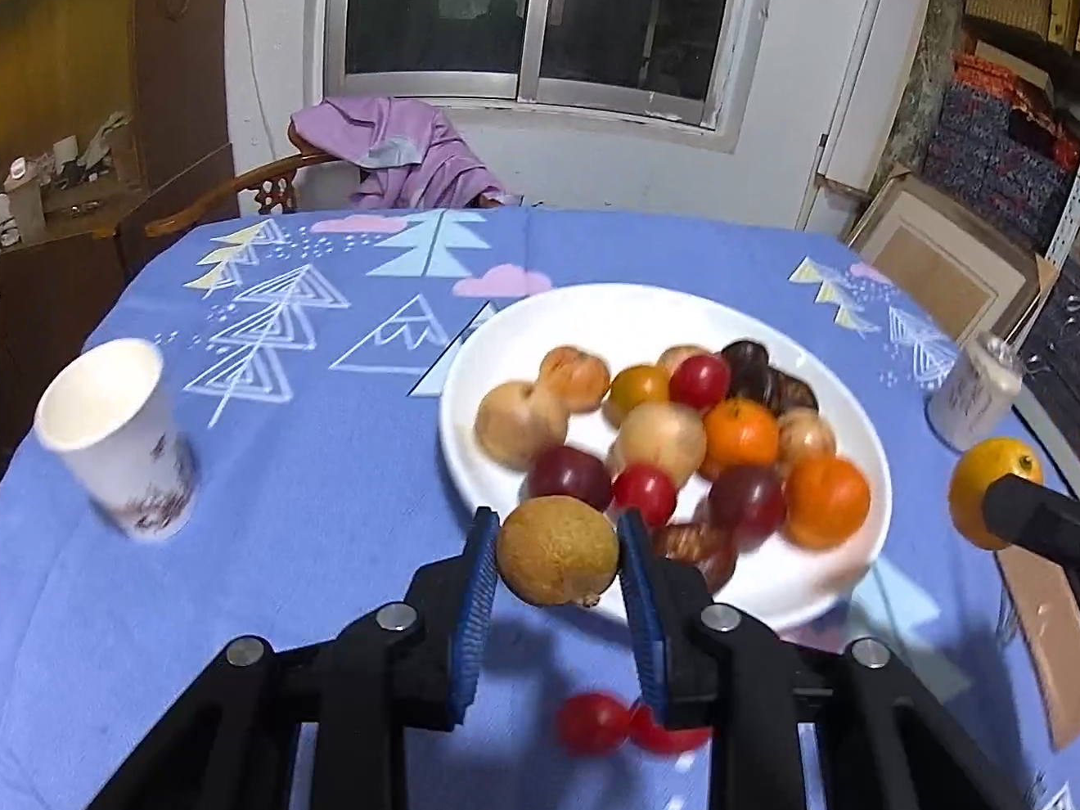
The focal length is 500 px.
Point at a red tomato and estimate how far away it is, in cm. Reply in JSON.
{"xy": [593, 722], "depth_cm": 15.1}
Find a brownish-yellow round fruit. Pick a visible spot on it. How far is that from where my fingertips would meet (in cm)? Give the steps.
Where the fingertips would meet: at (554, 530), depth ~ 13.1 cm
Brownish-yellow round fruit: at (556, 548), depth ~ 10.5 cm
Ahead = object depth - fingertip depth = 10.5 - 13.1 = -2.6 cm
Right of the fingertips ~ 0.0 cm
Down from the fingertips ~ -0.3 cm
Straight-line distance = sqrt(ahead**2 + right**2 + down**2) = sqrt((-2.6)**2 + 0.0**2 + (-0.3)**2) = 2.6 cm
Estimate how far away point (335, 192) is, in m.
1.118
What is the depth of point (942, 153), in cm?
107.0
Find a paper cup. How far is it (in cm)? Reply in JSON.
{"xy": [147, 467], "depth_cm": 16.7}
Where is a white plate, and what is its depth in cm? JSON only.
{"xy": [784, 585], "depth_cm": 21.2}
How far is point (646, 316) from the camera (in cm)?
34.7
